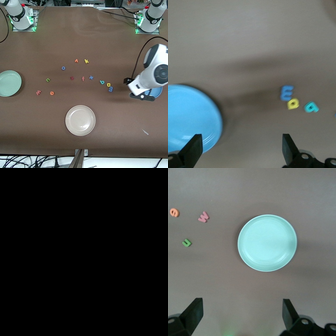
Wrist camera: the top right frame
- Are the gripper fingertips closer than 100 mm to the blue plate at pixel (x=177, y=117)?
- no
